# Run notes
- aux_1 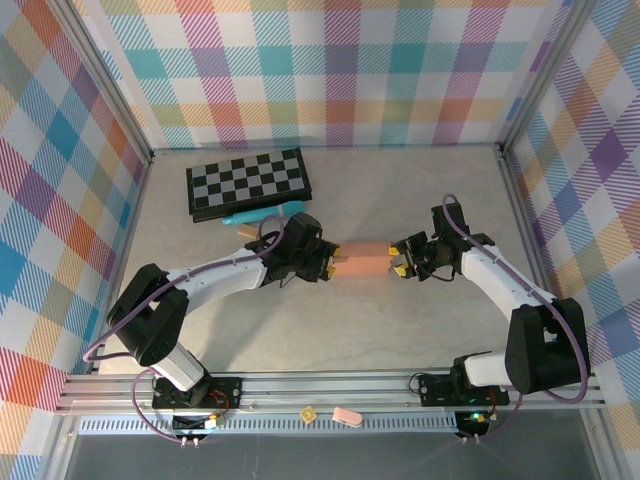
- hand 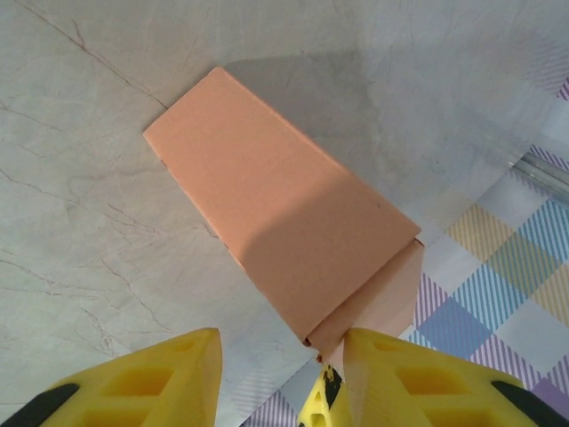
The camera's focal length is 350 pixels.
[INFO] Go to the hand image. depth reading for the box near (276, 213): 10.1 centimeters
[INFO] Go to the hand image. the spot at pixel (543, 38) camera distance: 33.2 centimeters
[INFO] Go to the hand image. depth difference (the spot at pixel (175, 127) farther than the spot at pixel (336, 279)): 4.1 centimeters
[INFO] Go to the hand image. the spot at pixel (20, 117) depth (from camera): 10.7 centimeters
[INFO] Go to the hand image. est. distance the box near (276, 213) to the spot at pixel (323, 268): 2.1 centimeters
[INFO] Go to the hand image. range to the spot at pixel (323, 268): 9.0 centimeters
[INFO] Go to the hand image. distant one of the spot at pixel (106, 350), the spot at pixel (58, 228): the spot at pixel (106, 350)
